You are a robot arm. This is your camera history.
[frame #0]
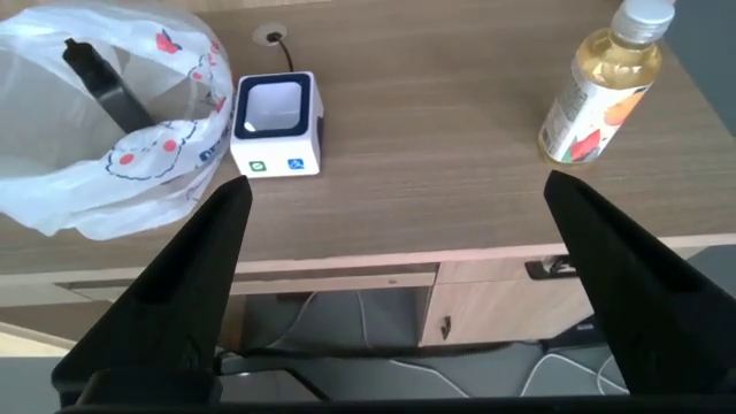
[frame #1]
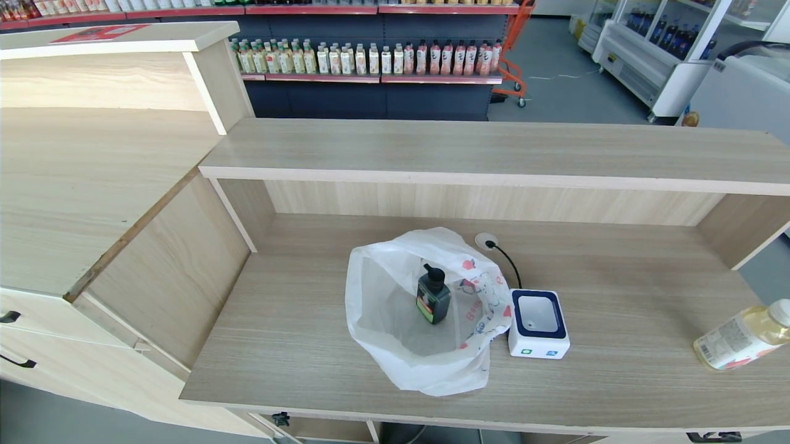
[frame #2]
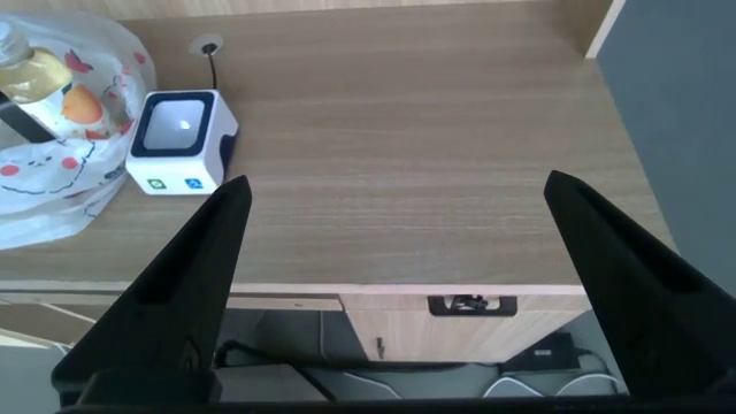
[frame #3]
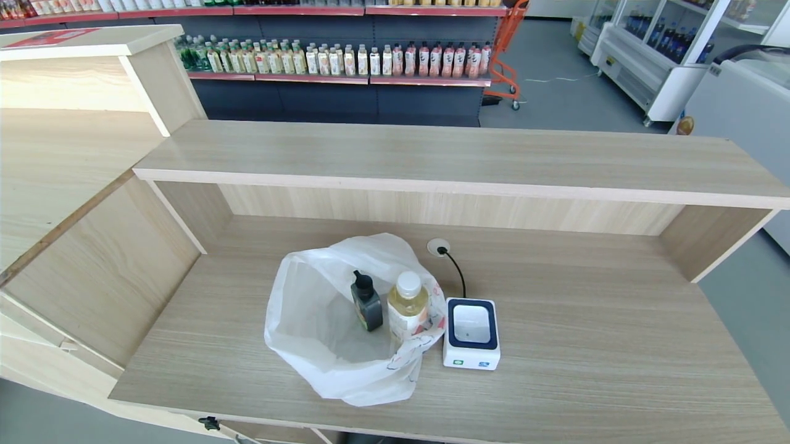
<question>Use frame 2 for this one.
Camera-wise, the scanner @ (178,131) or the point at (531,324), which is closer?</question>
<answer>The scanner @ (178,131)</answer>
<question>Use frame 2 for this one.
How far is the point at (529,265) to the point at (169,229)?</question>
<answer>Roughly 39.3 cm</answer>
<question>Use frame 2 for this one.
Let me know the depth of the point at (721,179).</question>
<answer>Roughly 127.2 cm</answer>
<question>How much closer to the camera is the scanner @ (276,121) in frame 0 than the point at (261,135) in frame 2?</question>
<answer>7.1 cm</answer>
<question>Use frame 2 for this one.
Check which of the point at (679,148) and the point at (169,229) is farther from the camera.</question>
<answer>The point at (679,148)</answer>
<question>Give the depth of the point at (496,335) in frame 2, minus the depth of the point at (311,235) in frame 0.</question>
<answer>24.4 cm</answer>
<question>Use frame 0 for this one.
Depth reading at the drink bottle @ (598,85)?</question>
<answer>Roughly 33.5 cm</answer>
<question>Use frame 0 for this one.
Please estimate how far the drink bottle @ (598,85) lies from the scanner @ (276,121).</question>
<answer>Roughly 32.1 cm</answer>
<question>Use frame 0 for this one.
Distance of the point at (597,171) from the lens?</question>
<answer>Roughly 43.3 cm</answer>
